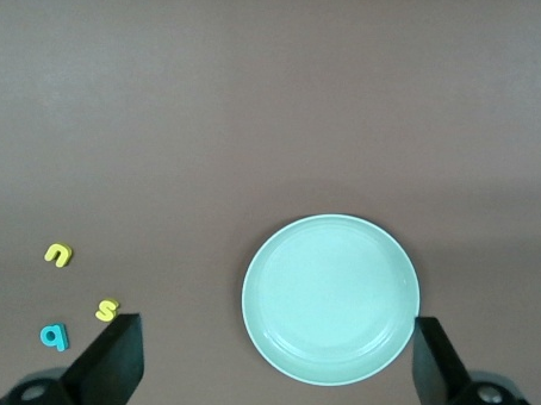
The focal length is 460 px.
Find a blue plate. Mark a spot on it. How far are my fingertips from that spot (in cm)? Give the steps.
Where the fingertips would meet: pixel (282, 327), depth: about 16.4 cm
Blue plate: pixel (329, 300), depth: about 53.5 cm
Ahead = object depth - fingertip depth = 53.5 - 16.4 = 37.1 cm
Right of the fingertips: about 3.0 cm
Down from the fingertips: about 10.5 cm
Straight-line distance = sqrt(ahead^2 + right^2 + down^2) = sqrt(37.1^2 + 3.0^2 + 10.5^2) = 38.7 cm
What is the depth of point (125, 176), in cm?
52.3
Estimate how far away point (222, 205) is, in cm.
52.8
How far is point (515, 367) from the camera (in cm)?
55.0
